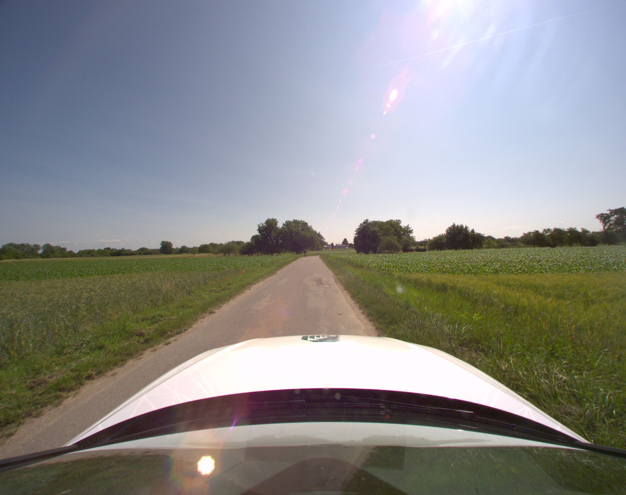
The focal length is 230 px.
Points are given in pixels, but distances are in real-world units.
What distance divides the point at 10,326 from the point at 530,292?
12.1 meters

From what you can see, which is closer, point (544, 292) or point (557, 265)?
point (544, 292)

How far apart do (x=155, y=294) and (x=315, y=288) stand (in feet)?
17.0

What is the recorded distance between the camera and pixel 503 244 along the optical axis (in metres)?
79.0

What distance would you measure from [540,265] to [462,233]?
64724mm

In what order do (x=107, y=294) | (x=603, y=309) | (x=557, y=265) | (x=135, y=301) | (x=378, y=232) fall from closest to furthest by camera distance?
1. (x=603, y=309)
2. (x=107, y=294)
3. (x=135, y=301)
4. (x=557, y=265)
5. (x=378, y=232)

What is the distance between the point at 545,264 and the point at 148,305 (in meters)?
25.7

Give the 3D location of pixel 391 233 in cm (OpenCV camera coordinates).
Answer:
(2214, -365, 7012)

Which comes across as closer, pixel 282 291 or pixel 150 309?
pixel 150 309

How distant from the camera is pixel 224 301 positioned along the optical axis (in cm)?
706

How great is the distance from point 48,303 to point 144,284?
242cm

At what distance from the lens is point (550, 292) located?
23.3 ft

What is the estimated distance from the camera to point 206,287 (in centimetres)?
898

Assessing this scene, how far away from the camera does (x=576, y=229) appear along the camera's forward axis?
258 ft

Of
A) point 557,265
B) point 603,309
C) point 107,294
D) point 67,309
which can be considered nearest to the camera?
point 603,309

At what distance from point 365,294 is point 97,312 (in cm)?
654

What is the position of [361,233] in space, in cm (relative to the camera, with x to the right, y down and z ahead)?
(1238, -341, 6598)

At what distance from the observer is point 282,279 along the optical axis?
1182cm

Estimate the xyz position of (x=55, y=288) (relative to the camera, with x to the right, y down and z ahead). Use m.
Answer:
(-9.29, 1.49, 8.31)

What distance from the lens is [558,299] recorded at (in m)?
6.76

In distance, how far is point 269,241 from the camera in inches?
3149

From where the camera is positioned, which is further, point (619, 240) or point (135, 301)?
point (619, 240)

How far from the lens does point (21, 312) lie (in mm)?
4670
